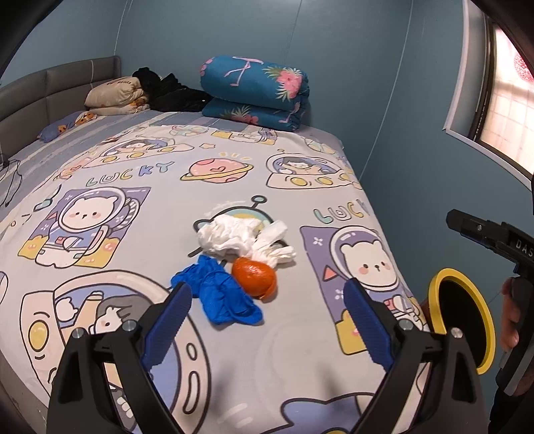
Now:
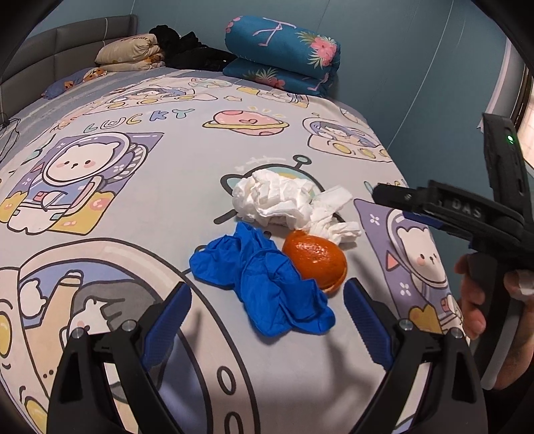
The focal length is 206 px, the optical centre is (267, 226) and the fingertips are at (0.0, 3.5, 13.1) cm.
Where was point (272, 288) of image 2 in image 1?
[218, 294]
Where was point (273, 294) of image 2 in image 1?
[218, 298]
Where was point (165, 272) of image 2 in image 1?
[157, 289]
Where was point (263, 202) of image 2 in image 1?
[217, 240]
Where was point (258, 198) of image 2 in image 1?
[214, 238]
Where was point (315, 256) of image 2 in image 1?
[249, 273]
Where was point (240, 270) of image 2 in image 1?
[199, 284]
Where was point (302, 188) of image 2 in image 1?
[248, 226]
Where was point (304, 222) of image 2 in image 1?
[246, 251]
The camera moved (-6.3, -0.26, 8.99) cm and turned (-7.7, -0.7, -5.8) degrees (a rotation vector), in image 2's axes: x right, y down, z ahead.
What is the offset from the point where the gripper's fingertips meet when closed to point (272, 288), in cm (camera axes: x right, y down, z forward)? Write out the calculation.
In image 1: (218, 294)
Lens distortion: too large to triangulate
Depth ≈ 14.2 cm
Right of the camera = (x - centre x) * depth / focal length = (272 - 267) * 14.2 / 206 = 0.3 cm
Down from the camera = (y - centre y) * depth / focal length = (288 - 226) * 14.2 / 206 = 4.3 cm
From the fingertips = (right, down, depth) - fingertips = (0.3, 4.3, 14.2) - (0.0, 3.5, 13.1) = (0.3, 0.8, 1.1) cm
Between the fingers? maybe
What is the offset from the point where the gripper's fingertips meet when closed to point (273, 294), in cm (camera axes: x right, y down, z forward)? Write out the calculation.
In image 1: (218, 298)
Lens distortion: too large to triangulate
Depth ≈ 13.9 cm
Right of the camera = (x - centre x) * depth / focal length = (273 - 267) * 13.9 / 206 = 0.4 cm
Down from the camera = (y - centre y) * depth / focal length = (294 - 226) * 13.9 / 206 = 4.6 cm
From the fingertips = (right, down, depth) - fingertips = (0.4, 4.6, 13.9) - (0.0, 3.5, 13.1) = (0.4, 1.1, 0.8) cm
Between the fingers? maybe
